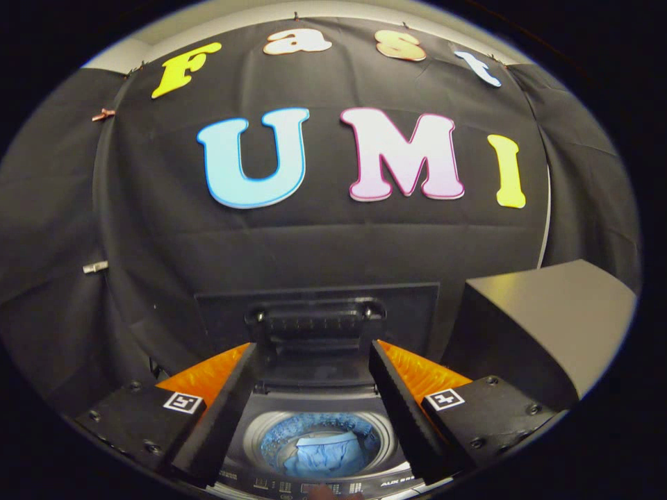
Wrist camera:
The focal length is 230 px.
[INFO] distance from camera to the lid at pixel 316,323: 30.7 centimetres.
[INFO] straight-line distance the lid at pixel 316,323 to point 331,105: 63.9 centimetres.
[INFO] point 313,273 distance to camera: 63.5 centimetres.
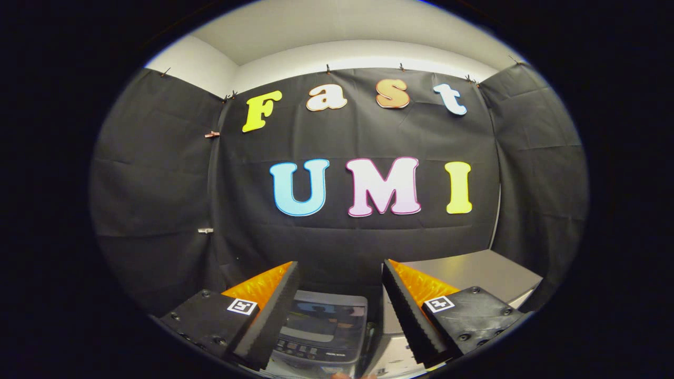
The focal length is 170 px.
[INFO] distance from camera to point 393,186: 66.6 centimetres.
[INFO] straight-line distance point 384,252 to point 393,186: 30.8 centimetres.
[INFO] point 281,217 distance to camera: 73.0 centimetres.
